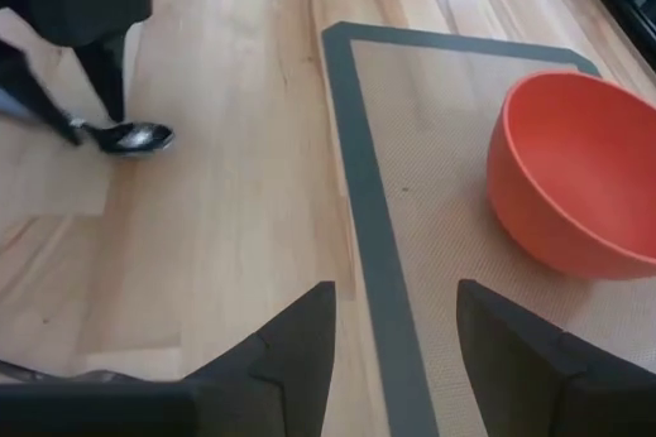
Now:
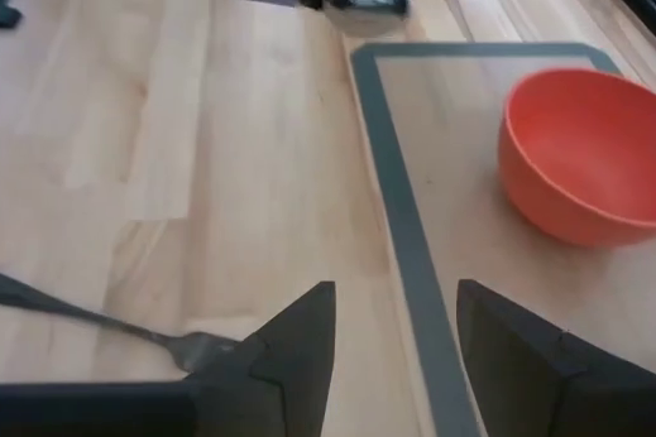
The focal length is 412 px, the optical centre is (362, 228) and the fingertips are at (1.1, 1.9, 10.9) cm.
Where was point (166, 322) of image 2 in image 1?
[55, 359]
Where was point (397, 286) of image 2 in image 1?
[362, 311]
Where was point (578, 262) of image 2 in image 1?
[567, 294]
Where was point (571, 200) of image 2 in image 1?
[571, 222]
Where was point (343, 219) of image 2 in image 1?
[301, 227]
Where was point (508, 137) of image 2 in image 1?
[504, 142]
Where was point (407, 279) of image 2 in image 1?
[375, 302]
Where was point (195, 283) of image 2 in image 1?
[103, 303]
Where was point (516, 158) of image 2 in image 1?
[511, 167]
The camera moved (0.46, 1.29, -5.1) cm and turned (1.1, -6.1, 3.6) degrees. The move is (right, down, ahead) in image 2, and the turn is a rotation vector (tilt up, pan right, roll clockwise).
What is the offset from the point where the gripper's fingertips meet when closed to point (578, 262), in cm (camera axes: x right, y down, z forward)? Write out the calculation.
In image 1: (567, 294)
Lens distortion: small
Without the rotation = (567, 294) rotated by (-1.1, 6.1, -3.6) degrees = (630, 291)
Shift in x = 630 − 578 = 52 px
Pixels from centre = 630 − 362 = 268 px
Depth = (focal length × move right − pixels from centre × move ahead) / shift = (412 × 0.46 − 268 × (-5.1)) / 52 = (189.52 − (-1366.8)) / 52 = 1556.32 / 52 = 29.9 cm
Right of the camera = (x − centre x) × depth / focal length = (578 − 362) × 29.9 / 412 = 15.7 cm
Down from the camera = (y − centre y) × depth / focal length = (262 − 228) × 29.9 / 412 = 2.5 cm
Offset = (right, down, depth) − fingertips = (15.7, 2.5, 29.9) − (1.1, 1.9, 10.9) = (14.6, 0.6, 19.0) cm
Between the fingers? no
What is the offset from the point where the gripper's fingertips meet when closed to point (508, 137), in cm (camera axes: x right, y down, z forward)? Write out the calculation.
In image 1: (504, 142)
Lens distortion: small
Without the rotation = (504, 142) rotated by (-1.1, 6.1, -3.6) degrees = (549, 136)
Shift in x = 549 − 508 = 41 px
Pixels from centre = 549 − 362 = 187 px
Depth = (focal length × move right − pixels from centre × move ahead) / shift = (412 × 0.46 − 187 × (-5.1)) / 41 = (189.52 − (-953.7)) / 41 = 1143.22 / 41 = 27.9 cm
Right of the camera = (x − centre x) × depth / focal length = (508 − 362) × 27.9 / 412 = 9.9 cm
Down from the camera = (y − centre y) × depth / focal length = (137 − 228) × 27.9 / 412 = -6.2 cm
Offset = (right, down, depth) − fingertips = (9.9, -6.2, 27.9) − (1.1, 1.9, 10.9) = (8.8, -8.1, 17.0) cm
Between the fingers? no
